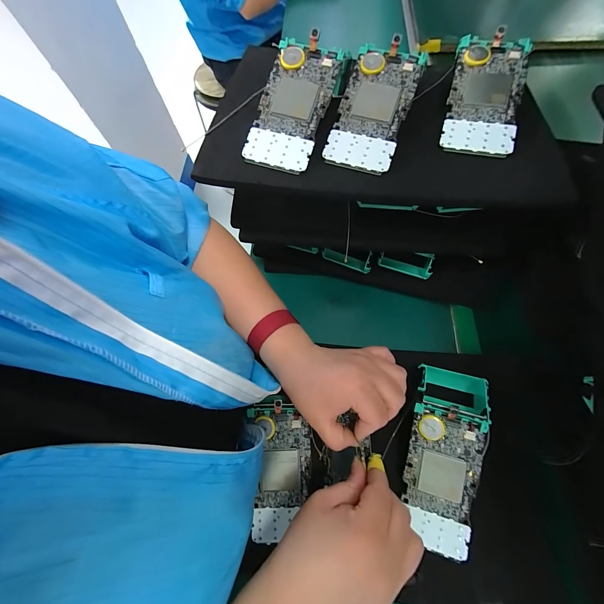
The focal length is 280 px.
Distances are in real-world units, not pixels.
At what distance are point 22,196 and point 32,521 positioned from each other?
0.558 feet

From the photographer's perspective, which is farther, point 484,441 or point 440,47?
point 440,47

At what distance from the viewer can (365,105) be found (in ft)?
0.921

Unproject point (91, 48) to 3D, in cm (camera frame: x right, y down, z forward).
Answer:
(-83.1, -99.9, 111.4)

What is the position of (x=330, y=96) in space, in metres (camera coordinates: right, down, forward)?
(0.028, -0.204, 0.280)

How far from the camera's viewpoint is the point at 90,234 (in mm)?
190

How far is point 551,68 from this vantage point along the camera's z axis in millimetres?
588

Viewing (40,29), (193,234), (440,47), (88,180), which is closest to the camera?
(88,180)

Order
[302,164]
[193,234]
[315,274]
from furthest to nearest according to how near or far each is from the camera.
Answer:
[315,274]
[193,234]
[302,164]

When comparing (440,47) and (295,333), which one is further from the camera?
(440,47)

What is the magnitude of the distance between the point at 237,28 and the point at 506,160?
0.968 meters

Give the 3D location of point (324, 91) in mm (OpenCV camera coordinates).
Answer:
(22, -208, 279)

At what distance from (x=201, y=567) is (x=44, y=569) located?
9.0 centimetres

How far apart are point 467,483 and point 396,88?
39.7 centimetres

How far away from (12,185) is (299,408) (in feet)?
0.853

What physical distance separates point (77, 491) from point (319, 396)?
0.177 metres

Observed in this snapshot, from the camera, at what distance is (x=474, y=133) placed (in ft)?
0.912

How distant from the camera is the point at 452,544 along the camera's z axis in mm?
277

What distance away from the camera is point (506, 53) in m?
0.291

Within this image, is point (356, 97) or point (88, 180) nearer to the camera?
point (88, 180)

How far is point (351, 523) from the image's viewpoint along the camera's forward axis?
212mm

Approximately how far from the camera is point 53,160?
0.178m

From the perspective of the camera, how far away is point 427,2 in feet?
3.005
